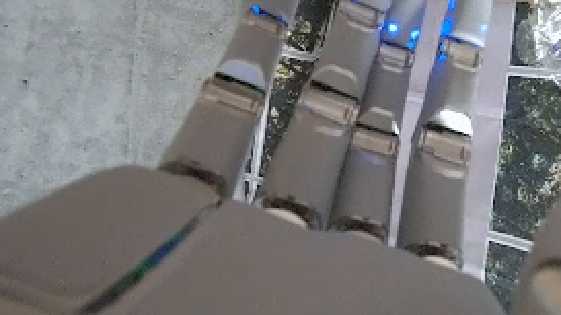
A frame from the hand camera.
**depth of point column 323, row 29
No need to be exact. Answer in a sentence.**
It's roughly 0.71 meters from the lens.

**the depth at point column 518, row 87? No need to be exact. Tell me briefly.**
Approximately 0.51 meters.

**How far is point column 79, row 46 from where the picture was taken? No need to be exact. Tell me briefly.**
Estimated at 0.66 meters.

